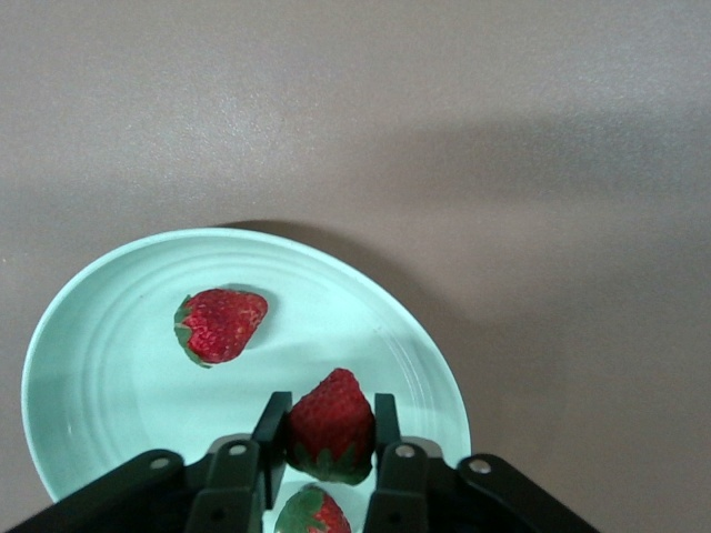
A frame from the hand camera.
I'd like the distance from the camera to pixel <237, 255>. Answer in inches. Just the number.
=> 7.0
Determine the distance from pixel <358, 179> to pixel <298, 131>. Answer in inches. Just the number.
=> 1.2
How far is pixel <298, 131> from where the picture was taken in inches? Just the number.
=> 6.8
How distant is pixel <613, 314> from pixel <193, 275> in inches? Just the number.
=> 7.1
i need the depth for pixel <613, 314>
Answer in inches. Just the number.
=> 7.1
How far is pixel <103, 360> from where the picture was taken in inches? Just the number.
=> 7.9
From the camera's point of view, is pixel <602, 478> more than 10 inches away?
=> No
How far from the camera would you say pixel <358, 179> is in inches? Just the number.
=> 6.9
